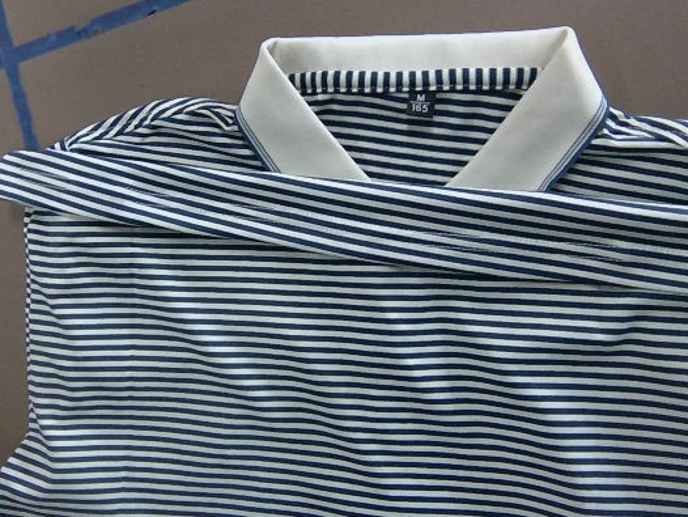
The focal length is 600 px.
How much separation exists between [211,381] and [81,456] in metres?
0.093

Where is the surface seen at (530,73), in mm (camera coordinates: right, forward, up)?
(95, 310, 94)

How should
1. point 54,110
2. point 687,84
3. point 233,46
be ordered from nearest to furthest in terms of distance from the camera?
point 687,84, point 233,46, point 54,110

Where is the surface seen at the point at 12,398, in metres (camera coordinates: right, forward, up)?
(-0.207, 0.375, -0.087)

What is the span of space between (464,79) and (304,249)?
0.123m

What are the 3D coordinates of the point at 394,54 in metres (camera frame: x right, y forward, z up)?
(0.026, 0.317, 0.107)

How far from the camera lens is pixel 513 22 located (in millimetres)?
313

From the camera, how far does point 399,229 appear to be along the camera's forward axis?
31.7cm

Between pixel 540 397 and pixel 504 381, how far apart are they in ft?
0.065

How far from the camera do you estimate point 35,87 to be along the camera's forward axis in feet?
1.168

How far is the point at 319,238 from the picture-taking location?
1.066ft

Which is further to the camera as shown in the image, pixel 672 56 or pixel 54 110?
pixel 54 110

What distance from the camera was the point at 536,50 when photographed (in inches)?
12.13

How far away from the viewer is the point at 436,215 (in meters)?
0.314

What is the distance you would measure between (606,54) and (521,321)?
0.468ft

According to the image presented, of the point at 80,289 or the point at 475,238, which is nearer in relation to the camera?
the point at 475,238

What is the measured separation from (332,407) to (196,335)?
0.087 metres

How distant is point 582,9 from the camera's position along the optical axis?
0.307 metres

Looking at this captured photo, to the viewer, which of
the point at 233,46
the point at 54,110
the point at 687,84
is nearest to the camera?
the point at 687,84

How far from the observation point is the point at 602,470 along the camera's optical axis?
0.313 m

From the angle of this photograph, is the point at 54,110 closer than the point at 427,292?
No

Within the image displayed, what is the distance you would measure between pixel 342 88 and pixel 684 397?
235 millimetres

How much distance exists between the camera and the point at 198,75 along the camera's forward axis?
337 mm
